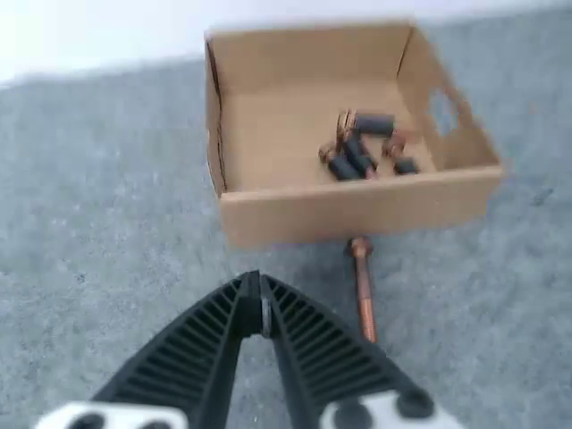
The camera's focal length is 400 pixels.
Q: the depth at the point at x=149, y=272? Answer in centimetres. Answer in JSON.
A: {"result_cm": 28.9}
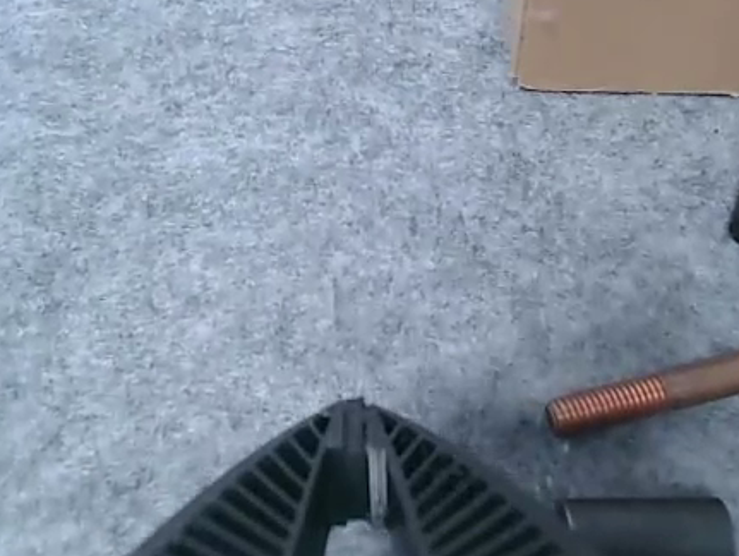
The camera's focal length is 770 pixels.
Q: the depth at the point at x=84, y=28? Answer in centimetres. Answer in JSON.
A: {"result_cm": 26.2}
